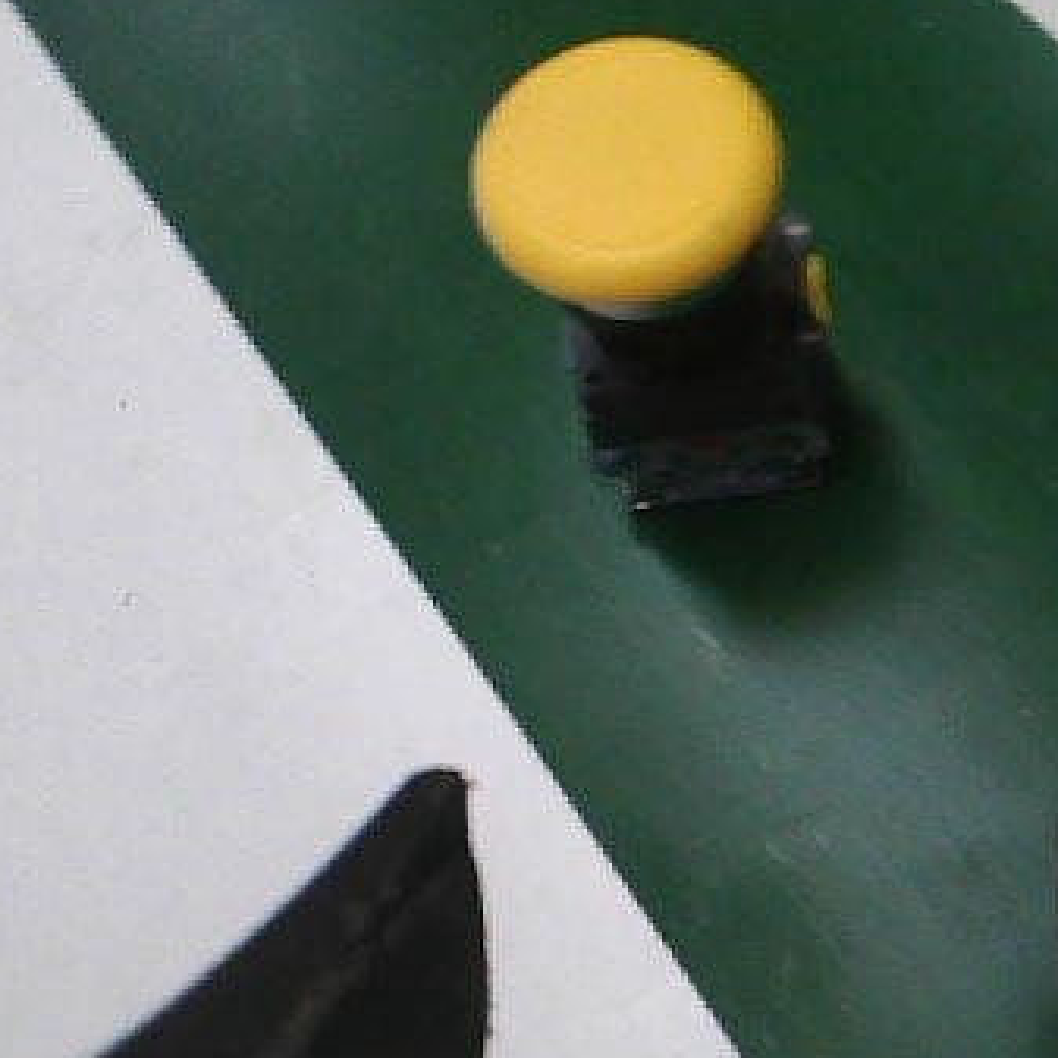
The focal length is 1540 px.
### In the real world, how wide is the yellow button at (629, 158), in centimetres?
4 centimetres

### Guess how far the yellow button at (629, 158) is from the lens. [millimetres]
191 millimetres

